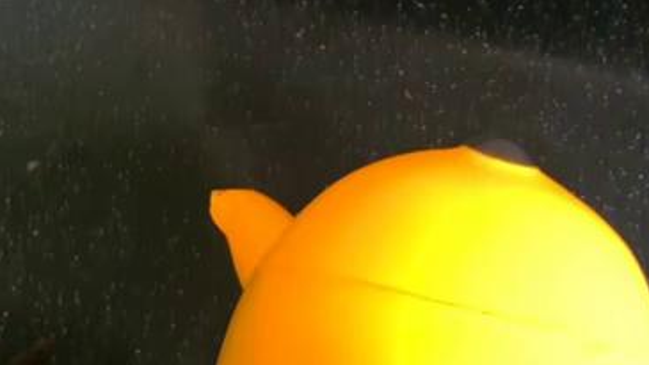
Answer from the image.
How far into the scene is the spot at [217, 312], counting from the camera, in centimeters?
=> Approximately 19.0 cm.
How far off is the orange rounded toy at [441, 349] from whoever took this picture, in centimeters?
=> 6.6 cm from the camera.
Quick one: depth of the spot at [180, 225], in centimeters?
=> Somewhere near 19.9 cm.
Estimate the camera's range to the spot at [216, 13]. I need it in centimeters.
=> Depth: 22.0 cm.
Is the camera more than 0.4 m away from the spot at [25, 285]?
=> No.
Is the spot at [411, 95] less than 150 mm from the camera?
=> No.
